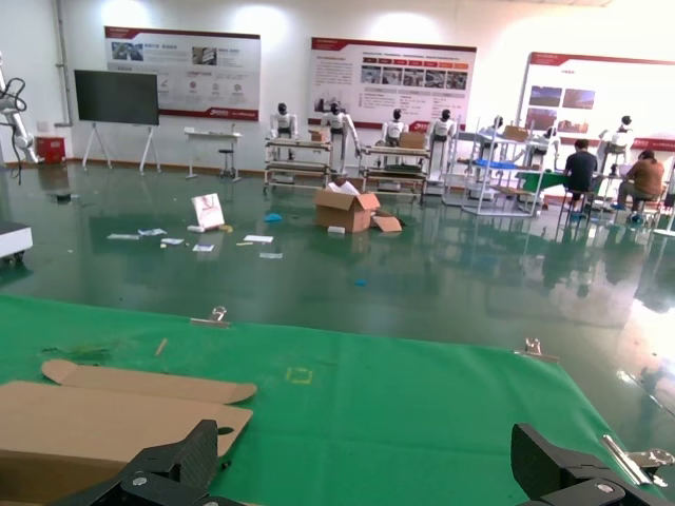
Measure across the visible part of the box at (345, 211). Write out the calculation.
Actual size ≈ 59.3 cm
Edges: (315, 209), (370, 213)
Apparent size = sqrt((370 - 315)^2 + (213 - 209)^2) = 55 px
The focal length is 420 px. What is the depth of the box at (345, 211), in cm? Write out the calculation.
Depth = focal length * actual size / apparent size = 420 * 59.3 / 55 = 452.8 cm
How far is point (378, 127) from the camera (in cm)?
722.0
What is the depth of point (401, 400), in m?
0.590
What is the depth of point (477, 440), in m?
0.520
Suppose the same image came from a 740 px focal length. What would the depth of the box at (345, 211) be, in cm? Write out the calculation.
Depth = focal length * actual size / apparent size = 740 * 59.3 / 55 = 797.9 cm
